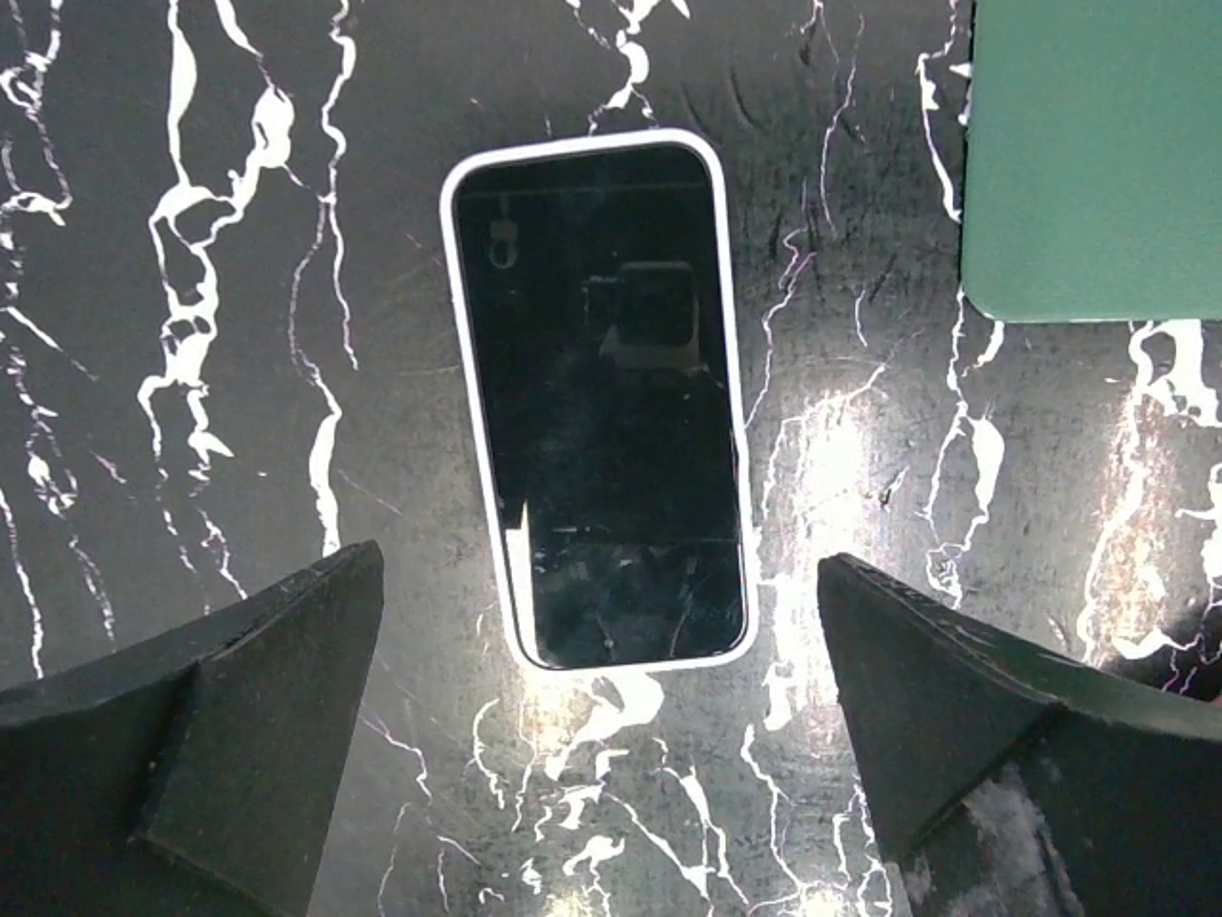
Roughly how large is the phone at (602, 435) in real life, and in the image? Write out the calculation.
True size ≈ 14.8 cm
Opposite edges: (577, 140), (622, 666)
Size in the image = √((622 − 577)² + (666 − 140)²) = 528 px
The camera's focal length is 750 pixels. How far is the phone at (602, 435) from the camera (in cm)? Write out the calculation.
Distance = focal length × true size / size in the image = 750 × 14.8 / 528 = 21.0 cm
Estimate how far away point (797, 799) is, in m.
0.242
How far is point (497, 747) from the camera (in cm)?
24.5
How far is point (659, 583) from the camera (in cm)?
21.8
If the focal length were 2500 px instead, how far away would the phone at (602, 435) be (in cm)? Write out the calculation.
Distance = focal length × true size / size in the image = 2500 × 14.8 / 528 = 70.1 cm
